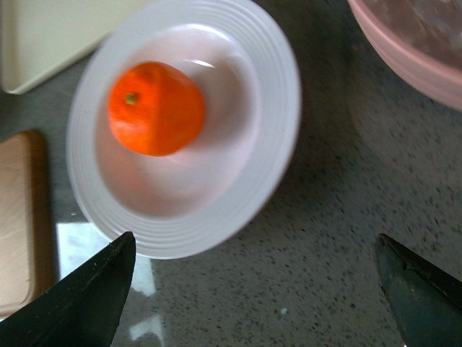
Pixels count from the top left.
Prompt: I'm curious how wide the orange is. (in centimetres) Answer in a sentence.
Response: The orange has a width of 7.1 cm.

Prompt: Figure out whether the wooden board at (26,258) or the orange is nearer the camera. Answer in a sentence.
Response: Of the orange and the wooden board at (26,258), the camera is closer to the orange.

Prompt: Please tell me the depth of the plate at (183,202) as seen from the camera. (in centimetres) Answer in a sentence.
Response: The depth of the plate at (183,202) is 23.4 cm.

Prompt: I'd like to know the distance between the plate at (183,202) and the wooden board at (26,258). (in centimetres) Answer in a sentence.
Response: The wooden board at (26,258) lies at a distance from the plate at (183,202) of about 21.7 cm.

